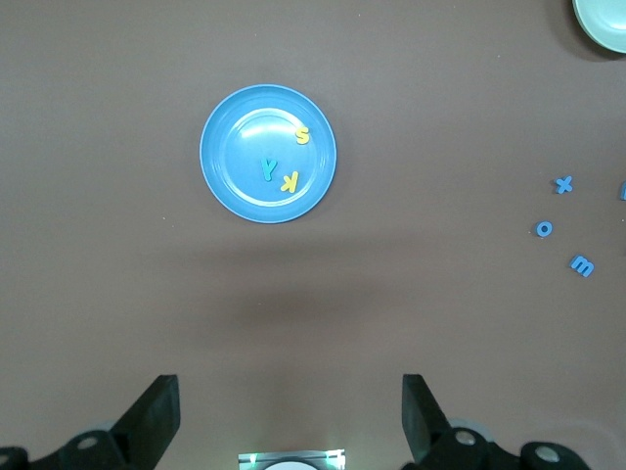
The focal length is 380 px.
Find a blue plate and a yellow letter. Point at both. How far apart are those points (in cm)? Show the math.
Blue plate: pixel (268, 149), depth ≈ 56.5 cm
Yellow letter: pixel (303, 132), depth ≈ 55.9 cm
Difference in the image plane ≈ 5.8 cm
Depth difference = 56.5 - 55.9 = 0.6 cm
Distance = √(difference in the image plane² + depth difference²) = √(5.8² + 0.6²) = 5.8 cm
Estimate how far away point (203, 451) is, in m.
0.683
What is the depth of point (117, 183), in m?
0.575
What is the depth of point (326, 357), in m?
0.650
